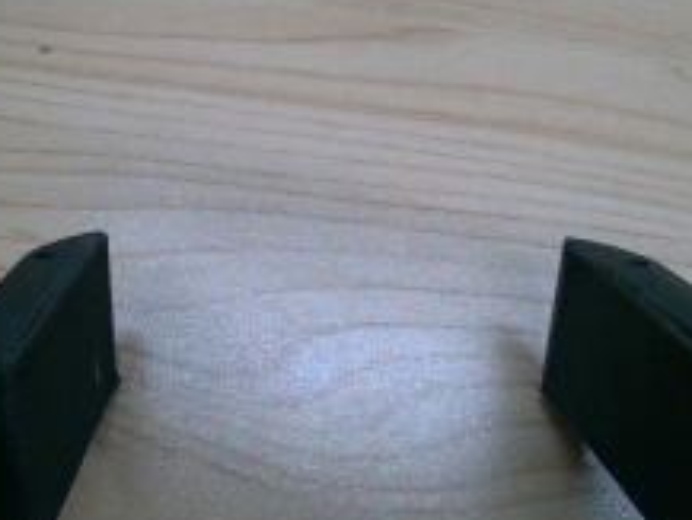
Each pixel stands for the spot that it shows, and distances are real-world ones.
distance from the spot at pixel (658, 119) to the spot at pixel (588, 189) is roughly 2.4 centimetres
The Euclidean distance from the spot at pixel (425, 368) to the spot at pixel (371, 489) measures 2.1 centimetres.
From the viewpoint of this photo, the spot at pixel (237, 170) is 12.6 centimetres away.
